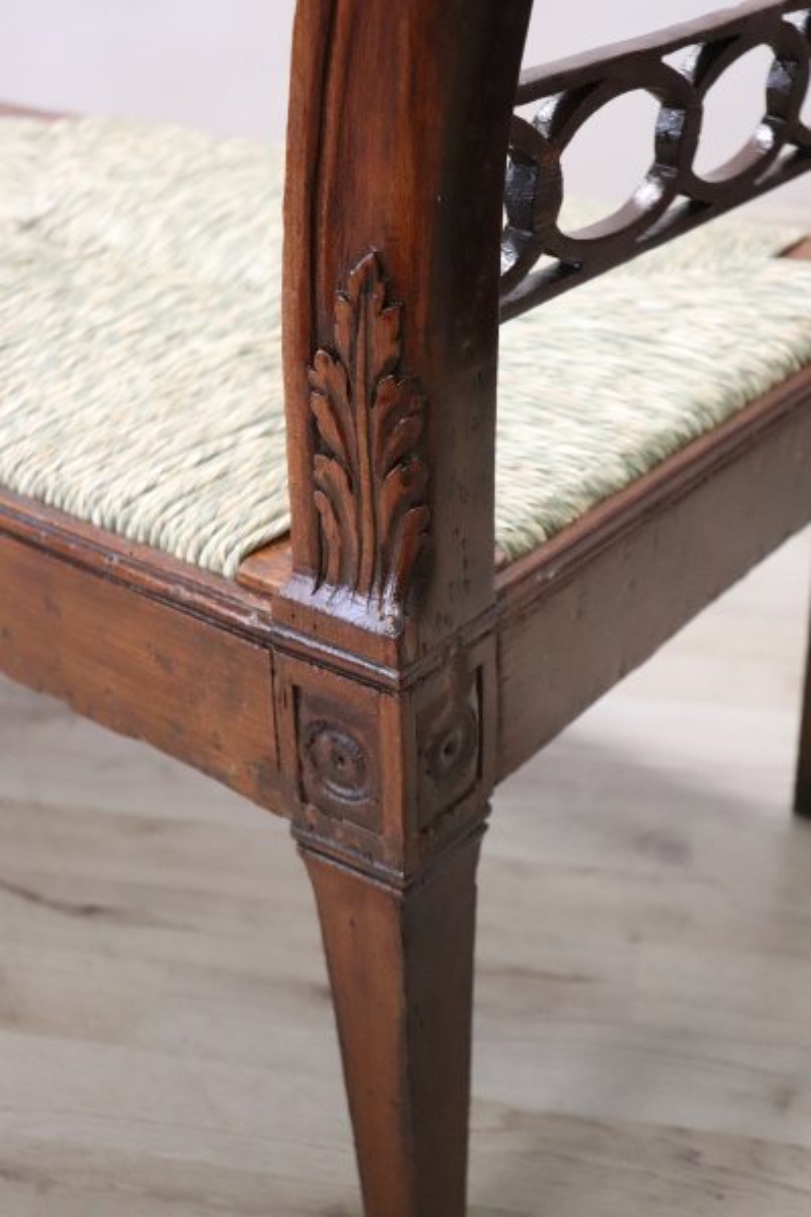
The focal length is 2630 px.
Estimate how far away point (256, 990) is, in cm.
127.9
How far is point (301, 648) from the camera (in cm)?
89.9
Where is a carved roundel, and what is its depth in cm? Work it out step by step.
Pixel: (453, 745)
Edges: (434, 779), (473, 708)
Apparent size = √((473 − 434)² + (779 − 708)²) = 81 px
Real size ≈ 2.8 cm
Distance from the camera = focal length × real size ÷ apparent size = 2630 × 2.8 ÷ 81 = 90.9 cm
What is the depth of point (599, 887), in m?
1.358
